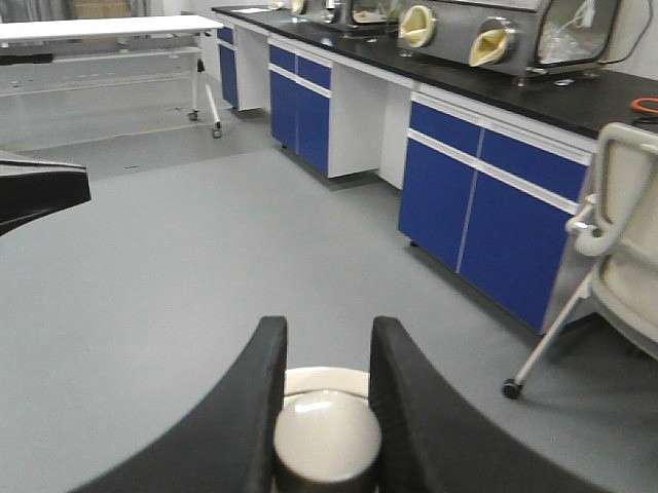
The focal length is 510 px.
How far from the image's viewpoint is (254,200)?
264.3 centimetres

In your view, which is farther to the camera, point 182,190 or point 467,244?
point 182,190

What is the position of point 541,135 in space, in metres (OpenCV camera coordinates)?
(0.606, -0.263, 1.459)

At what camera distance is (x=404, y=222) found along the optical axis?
2.155 metres

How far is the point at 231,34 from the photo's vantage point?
11.545 ft

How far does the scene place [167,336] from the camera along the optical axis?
1.704 m

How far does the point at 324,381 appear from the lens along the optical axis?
0.187m

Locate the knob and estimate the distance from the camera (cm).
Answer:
[327,443], 9.2 cm

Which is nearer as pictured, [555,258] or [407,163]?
[555,258]

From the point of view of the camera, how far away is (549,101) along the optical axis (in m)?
1.547

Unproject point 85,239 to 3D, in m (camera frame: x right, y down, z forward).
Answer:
(-1.073, 0.056, 2.263)

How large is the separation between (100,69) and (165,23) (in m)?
0.586

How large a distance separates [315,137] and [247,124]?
124.5 cm

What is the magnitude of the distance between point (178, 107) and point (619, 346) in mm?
3145

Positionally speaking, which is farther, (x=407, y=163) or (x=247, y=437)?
(x=407, y=163)

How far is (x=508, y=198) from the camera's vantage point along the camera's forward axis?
63.74 inches

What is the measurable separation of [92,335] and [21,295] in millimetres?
414

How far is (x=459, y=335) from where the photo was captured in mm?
1729
